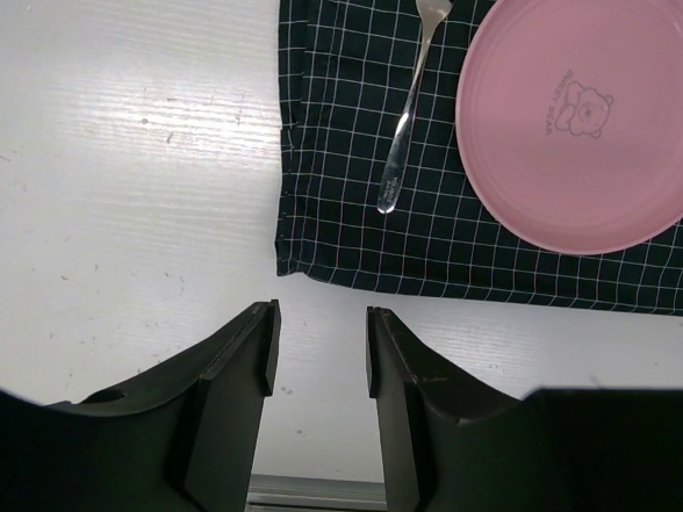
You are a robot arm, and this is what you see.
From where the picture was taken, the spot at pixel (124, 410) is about 2.4in away.
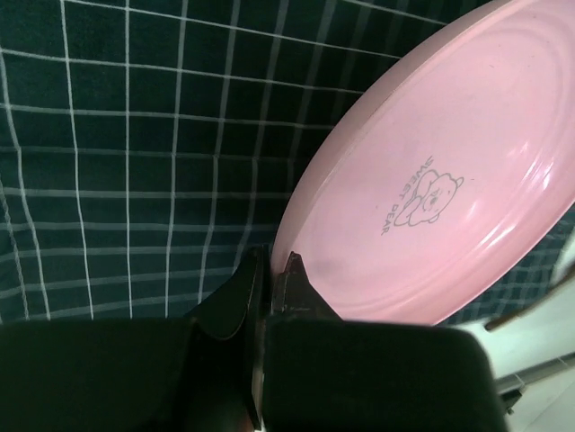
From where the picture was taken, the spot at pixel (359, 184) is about 5.8in away.
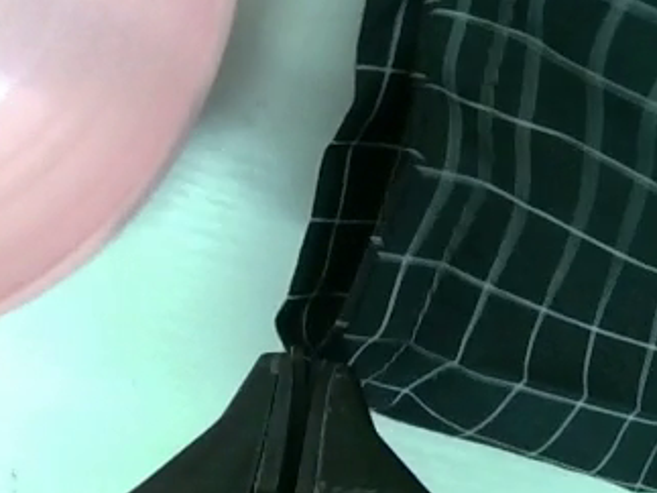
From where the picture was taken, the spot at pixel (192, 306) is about 7.8in away.
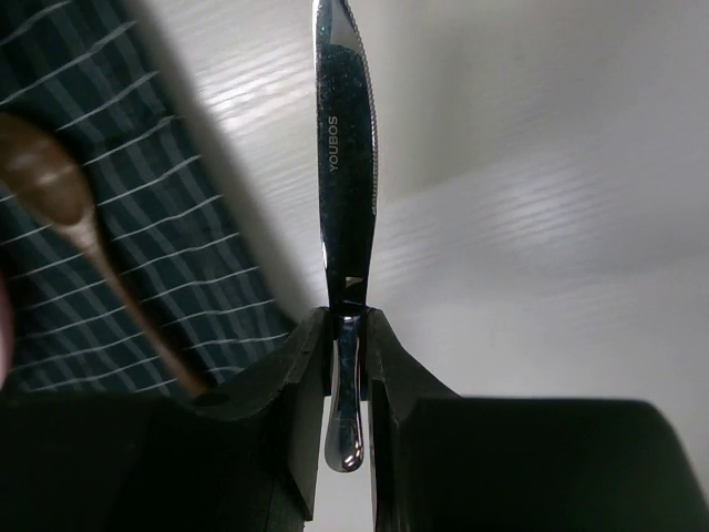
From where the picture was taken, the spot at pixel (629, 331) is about 8.1in away.
